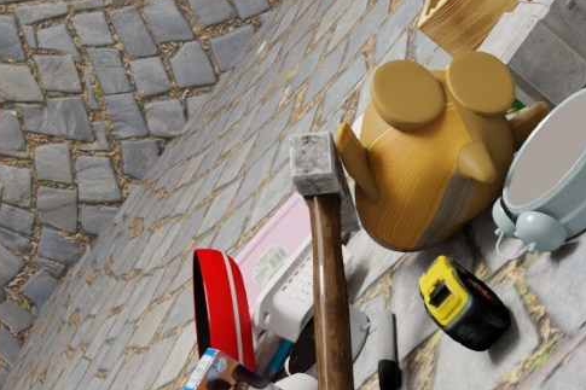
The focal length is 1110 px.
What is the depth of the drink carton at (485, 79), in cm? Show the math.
Edge pixels: (446, 83), (515, 83)
Actual size ~ 7.0 cm
Size in pixels = 515 - 446 = 69 px
Depth = focal length * actual size / size in pixels = 1110 * 7.0 / 69 = 112.6 cm
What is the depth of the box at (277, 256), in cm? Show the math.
Edge pixels: (292, 194), (295, 338)
Actual size ~ 18.1 cm
Size in pixels = sqrt((295 - 292)**2 + (338 - 194)**2) = 144 px
Depth = focal length * actual size / size in pixels = 1110 * 18.1 / 144 = 139.5 cm
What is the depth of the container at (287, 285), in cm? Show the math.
Edge pixels: (310, 243), (257, 329)
Actual size ~ 10.9 cm
Size in pixels = sqrt((310 - 257)**2 + (329 - 243)**2) = 101 px
Depth = focal length * actual size / size in pixels = 1110 * 10.9 / 101 = 119.8 cm
